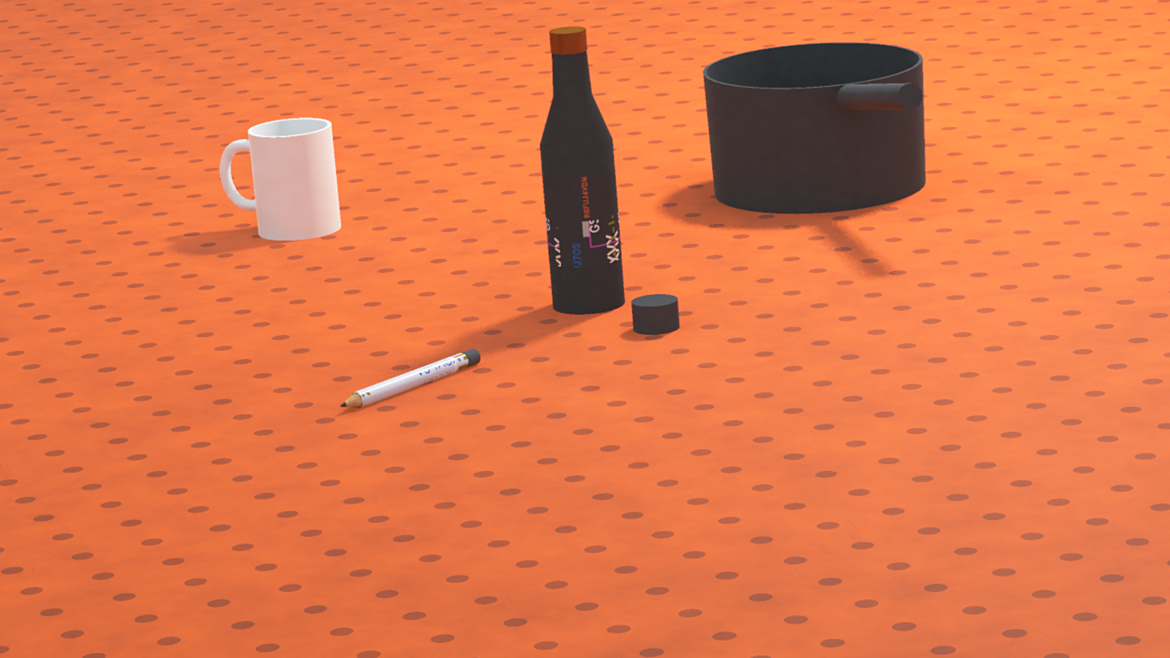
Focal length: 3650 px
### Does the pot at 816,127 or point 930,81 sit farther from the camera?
point 930,81

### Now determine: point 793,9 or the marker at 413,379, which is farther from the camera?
point 793,9

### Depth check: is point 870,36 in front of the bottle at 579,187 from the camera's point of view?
no

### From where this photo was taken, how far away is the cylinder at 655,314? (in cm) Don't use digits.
two hundred ninety-one centimetres

